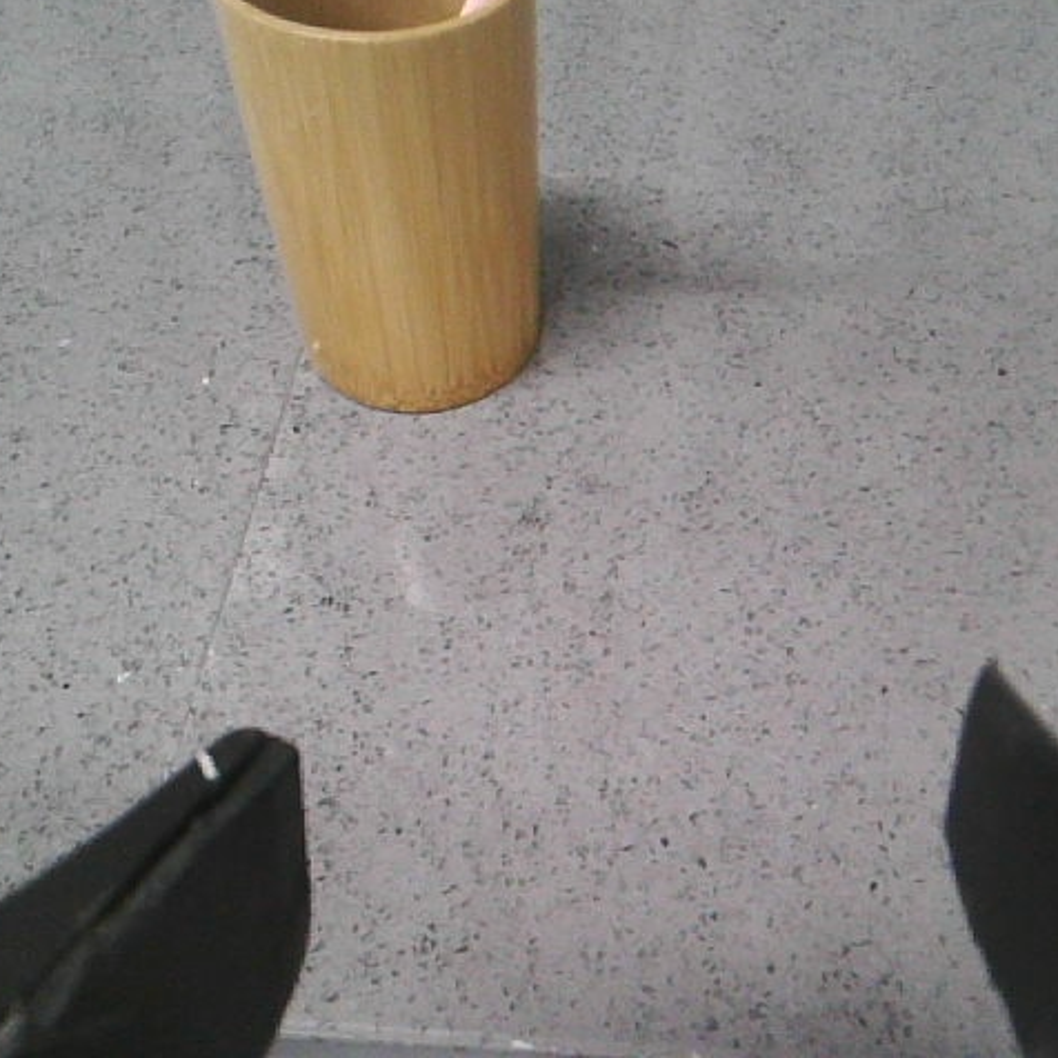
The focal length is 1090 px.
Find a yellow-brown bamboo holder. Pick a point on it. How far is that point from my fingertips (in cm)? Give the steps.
Where the fingertips would meet: pixel (627, 799), depth ≈ 11.7 cm
Yellow-brown bamboo holder: pixel (387, 103), depth ≈ 26.2 cm
Forward = object depth − fingertip depth = 26.2 − 11.7 = 14.5 cm
Right of the fingertips ≈ -5.3 cm
Down from the fingertips ≈ -12.6 cm
Straight-line distance = √(forward² + right² + down²) = √(14.5² + (-5.3)² + (-12.6)²) = 19.9 cm
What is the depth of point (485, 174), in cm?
28.9
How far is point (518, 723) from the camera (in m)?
0.292
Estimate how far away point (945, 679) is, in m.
0.301
